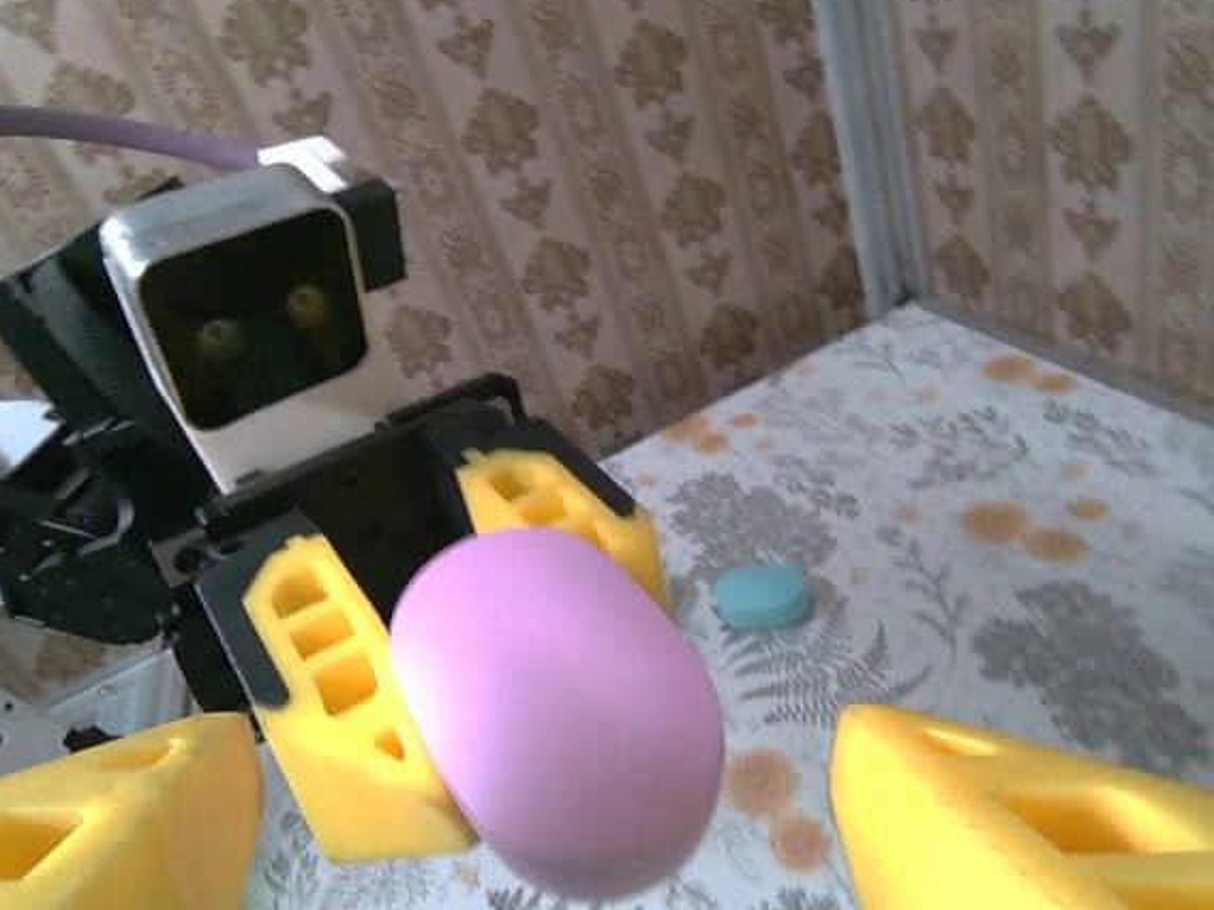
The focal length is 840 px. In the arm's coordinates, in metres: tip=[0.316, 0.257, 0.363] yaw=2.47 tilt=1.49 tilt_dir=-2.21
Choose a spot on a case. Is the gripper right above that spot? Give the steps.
Case: at (562, 711)
Going straight down, the gripper lands: below the image
Error right in the image ≈ -0.003 m
Error up in the image ≈ 0.018 m
Image right, in the arm's axes = (cos(yaw), sin(yaw)) = (cos(2.47), sin(2.47)) = (-0.783, 0.622)
Image up, in the arm's axes = (-sin(yaw), cos(yaw)) = (-0.622, -0.783)
Move = error right × image right + error up × image up = -0.003 × (-0.783, 0.622) + 0.018 × (-0.622, -0.783) = (-0.009, -0.016) m
New position = tip + move = (0.316, 0.257) + (-0.009, -0.016) = (0.307, 0.241) m
Distance to move = √((-0.009)² + (-0.016)²) = 0.018 m
Lined up (within 0.02 m)? 0.018 < 0.02, so yes
